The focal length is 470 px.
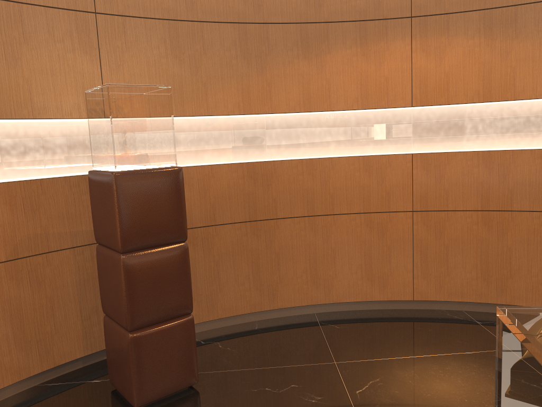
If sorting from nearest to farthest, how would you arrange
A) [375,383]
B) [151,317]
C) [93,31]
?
[151,317] → [375,383] → [93,31]

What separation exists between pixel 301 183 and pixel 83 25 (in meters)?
2.10

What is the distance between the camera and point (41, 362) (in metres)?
3.29

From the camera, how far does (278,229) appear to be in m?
4.18

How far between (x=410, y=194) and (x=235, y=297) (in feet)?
5.93

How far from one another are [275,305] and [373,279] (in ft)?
3.07

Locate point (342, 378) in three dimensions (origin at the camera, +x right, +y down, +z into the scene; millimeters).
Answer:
(490, 1194, 3205)

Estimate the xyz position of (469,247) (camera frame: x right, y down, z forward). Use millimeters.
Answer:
(1753, 385, 4140)

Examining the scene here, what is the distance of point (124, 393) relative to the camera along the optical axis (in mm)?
2985

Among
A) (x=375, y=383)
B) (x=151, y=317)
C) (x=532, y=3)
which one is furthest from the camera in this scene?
(x=532, y=3)

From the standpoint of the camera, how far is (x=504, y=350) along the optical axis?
1086 millimetres

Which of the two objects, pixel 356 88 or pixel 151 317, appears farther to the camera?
pixel 356 88

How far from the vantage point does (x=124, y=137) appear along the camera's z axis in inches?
108

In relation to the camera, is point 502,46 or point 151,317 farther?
point 502,46

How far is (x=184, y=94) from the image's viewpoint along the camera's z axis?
3779 mm

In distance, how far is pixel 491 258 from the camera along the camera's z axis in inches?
161

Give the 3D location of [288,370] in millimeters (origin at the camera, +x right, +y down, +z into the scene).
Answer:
(123, 1191, 3359)

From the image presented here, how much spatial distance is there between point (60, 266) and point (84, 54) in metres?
1.52

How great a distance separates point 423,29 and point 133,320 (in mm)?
3241

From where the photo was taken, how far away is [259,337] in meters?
3.94

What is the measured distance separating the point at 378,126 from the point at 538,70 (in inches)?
51.5

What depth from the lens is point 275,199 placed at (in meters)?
4.14

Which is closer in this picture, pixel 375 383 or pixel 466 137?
pixel 375 383
